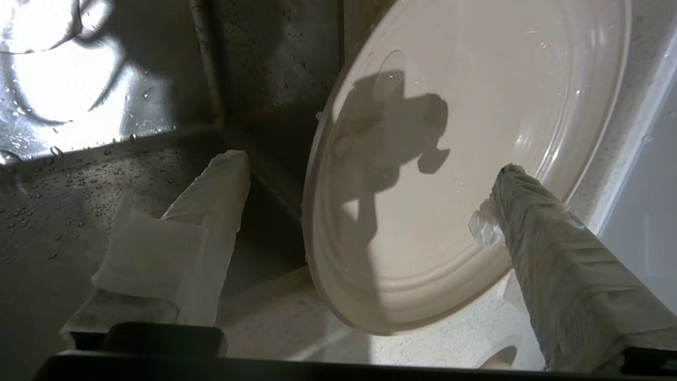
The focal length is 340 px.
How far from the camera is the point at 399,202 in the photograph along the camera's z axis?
0.177 metres

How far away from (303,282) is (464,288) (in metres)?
0.105

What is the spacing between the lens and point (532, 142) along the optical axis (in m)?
0.198

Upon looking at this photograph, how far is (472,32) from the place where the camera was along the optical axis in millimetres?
152

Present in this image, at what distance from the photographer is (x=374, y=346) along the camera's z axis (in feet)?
0.757

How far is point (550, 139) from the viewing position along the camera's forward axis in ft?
0.649

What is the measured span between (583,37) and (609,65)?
23 millimetres

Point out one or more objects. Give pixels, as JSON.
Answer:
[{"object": "plate", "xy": [465, 158]}]

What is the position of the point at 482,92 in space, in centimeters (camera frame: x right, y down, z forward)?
(7.3, -5.1, 17.5)

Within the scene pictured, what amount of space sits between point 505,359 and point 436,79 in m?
0.361

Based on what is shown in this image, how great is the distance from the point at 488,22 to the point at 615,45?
7.5 centimetres

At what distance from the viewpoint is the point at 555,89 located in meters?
0.184

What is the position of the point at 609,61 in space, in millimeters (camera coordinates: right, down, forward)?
(140, -68, 176)

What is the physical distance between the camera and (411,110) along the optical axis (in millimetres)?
157

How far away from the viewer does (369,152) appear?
0.506ft

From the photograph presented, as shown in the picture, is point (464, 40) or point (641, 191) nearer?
point (464, 40)
